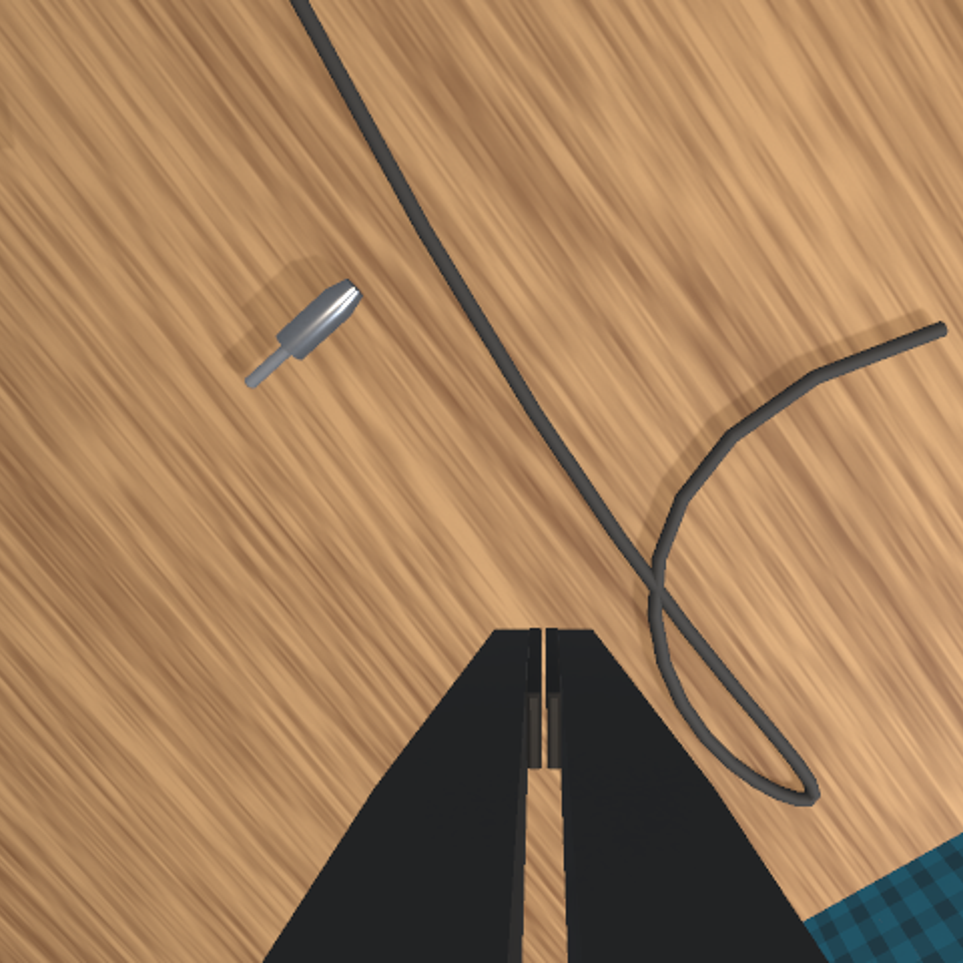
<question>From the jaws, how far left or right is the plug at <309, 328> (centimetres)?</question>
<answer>7.0 left</answer>
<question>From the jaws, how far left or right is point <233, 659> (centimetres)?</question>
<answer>10.8 left</answer>
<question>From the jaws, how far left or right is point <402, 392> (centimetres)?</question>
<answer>4.5 left</answer>
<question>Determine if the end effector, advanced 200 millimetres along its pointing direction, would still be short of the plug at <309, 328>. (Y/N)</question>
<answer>N.</answer>
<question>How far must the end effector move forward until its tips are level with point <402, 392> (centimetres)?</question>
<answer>10.2</answer>
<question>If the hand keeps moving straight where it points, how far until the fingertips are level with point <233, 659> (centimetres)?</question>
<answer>10.1</answer>
